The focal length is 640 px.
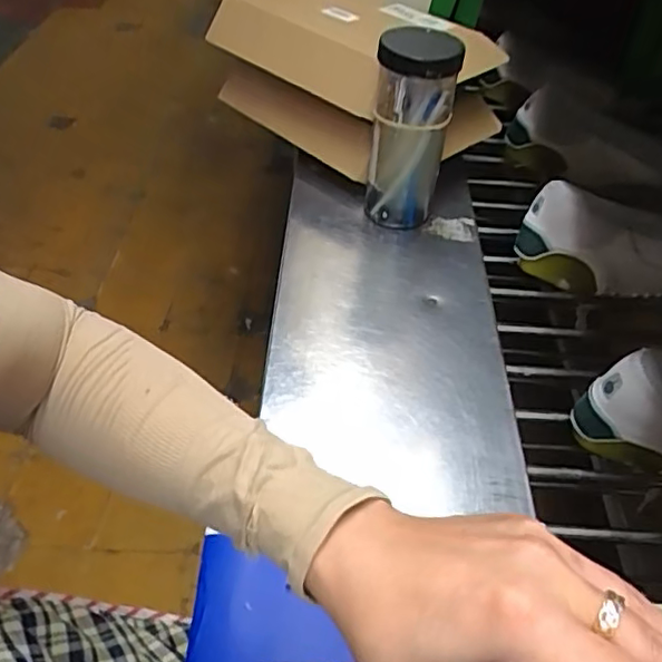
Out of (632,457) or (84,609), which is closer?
(84,609)

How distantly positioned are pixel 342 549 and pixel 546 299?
25.41 inches

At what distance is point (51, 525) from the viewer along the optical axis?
4.463ft

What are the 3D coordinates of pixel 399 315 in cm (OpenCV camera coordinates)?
(7.3, -1.6, 68.8)

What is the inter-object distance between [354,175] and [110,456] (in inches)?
23.18

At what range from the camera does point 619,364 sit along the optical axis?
0.57 m

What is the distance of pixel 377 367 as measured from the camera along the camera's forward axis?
0.63m

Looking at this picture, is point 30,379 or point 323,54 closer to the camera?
point 30,379

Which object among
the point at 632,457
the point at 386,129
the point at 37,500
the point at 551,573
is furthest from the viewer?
the point at 37,500

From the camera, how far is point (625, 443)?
58.1cm

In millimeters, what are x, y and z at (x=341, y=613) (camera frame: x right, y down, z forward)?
(4, 106, 240)

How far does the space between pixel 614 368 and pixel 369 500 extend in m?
0.39

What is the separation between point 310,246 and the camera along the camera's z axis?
2.596 feet

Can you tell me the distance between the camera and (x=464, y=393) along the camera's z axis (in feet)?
2.01

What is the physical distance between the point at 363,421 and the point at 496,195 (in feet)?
1.67

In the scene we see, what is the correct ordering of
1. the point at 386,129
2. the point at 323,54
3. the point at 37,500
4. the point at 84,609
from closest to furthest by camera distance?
1. the point at 84,609
2. the point at 386,129
3. the point at 323,54
4. the point at 37,500

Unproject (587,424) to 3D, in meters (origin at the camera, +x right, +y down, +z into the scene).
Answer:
(0.239, 0.086, 0.597)

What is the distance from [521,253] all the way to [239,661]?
57.6cm

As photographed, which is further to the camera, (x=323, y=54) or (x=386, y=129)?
(x=323, y=54)

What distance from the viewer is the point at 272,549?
260 mm

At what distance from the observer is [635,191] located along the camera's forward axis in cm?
100.5

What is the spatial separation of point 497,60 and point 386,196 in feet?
0.78

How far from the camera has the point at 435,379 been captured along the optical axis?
0.62 m
